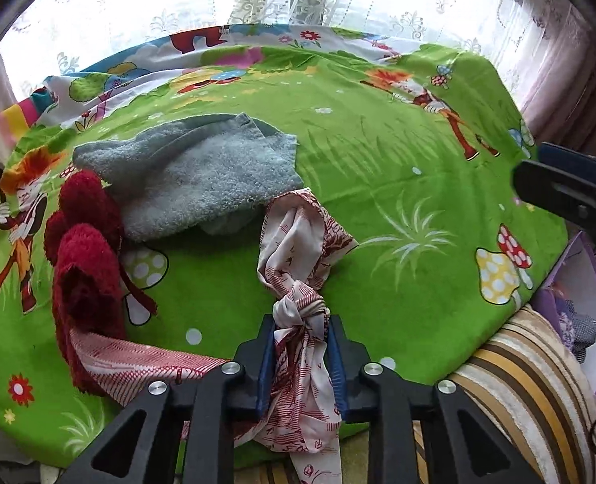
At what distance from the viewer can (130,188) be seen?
0.139m

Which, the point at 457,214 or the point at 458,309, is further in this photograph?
the point at 457,214

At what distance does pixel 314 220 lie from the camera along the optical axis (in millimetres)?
130

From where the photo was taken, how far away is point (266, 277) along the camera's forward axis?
0.117m

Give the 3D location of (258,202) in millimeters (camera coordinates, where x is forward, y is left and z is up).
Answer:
(146, 24, 24)

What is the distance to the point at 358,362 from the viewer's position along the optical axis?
0.079 m

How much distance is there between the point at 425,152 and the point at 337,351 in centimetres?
23.7

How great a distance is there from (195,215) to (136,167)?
59 millimetres

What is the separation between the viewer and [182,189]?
144mm

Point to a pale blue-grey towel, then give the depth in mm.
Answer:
[196,180], 145 mm

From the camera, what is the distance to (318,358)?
102mm

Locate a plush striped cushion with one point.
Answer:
(516,372)

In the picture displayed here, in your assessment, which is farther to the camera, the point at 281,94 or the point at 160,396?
the point at 281,94

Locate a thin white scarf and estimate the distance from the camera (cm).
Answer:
(300, 268), 12.1 cm

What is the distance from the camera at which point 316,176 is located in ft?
0.638

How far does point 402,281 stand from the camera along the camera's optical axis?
15.2 centimetres

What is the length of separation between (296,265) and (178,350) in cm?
8.2

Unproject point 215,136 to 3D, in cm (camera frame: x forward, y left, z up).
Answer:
(16.1, 6.0, 7.7)

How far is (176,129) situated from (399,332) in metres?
0.199

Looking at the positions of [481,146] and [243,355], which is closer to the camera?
[243,355]
